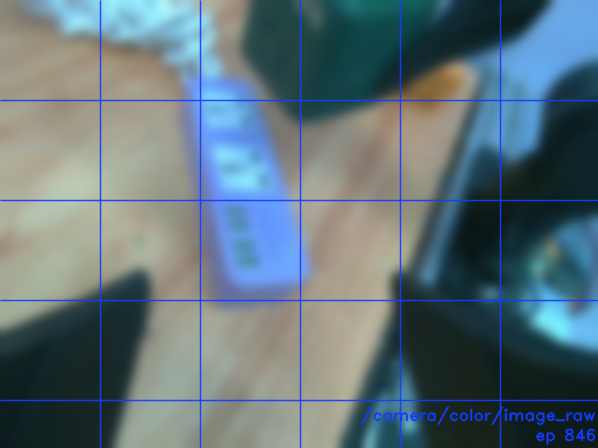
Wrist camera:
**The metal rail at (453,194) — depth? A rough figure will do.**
36 cm

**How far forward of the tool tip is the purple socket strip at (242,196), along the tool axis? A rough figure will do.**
8 cm

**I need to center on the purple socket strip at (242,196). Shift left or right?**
Left

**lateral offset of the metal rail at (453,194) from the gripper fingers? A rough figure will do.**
Right by 16 cm

